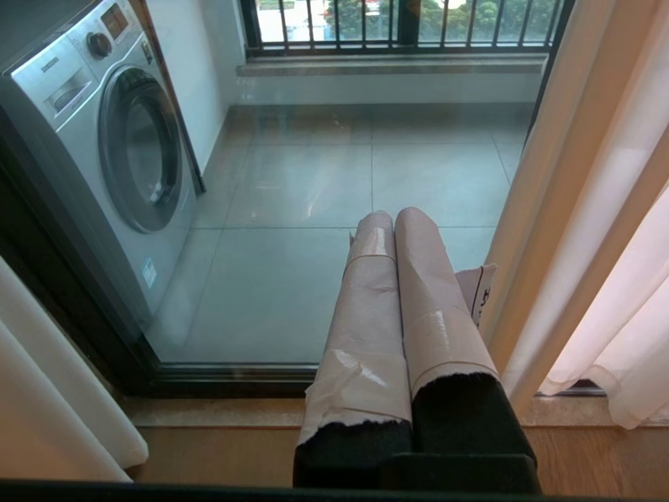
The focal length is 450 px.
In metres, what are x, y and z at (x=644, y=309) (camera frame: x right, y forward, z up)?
(0.684, 0.955, -0.131)

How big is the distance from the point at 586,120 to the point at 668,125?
102mm

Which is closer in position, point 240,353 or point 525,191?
point 525,191

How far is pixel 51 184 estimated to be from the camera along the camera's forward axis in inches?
30.98

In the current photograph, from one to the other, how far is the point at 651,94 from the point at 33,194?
87.8 cm

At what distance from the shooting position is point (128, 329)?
105.4cm

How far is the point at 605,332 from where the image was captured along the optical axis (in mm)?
916

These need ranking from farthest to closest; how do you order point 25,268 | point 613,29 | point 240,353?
point 240,353 → point 25,268 → point 613,29

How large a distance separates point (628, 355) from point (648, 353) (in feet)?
0.211

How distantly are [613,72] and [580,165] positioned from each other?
0.094 m

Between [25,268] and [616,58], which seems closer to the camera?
[616,58]

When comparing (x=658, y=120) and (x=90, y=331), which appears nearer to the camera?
(x=658, y=120)

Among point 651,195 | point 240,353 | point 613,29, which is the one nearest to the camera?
point 613,29

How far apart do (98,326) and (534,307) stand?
87.8cm

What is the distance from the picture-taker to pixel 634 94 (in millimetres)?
406

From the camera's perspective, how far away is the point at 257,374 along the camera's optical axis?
1216mm

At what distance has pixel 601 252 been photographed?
553mm

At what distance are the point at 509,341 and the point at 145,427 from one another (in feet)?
3.181

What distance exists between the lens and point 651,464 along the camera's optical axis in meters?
1.100

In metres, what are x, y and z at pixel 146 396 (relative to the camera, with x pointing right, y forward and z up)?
(-0.502, 1.215, -0.389)

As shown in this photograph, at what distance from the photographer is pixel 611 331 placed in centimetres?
90.9

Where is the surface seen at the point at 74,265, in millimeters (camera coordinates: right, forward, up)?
(-491, 868, -29)

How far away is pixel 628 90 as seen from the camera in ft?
1.324
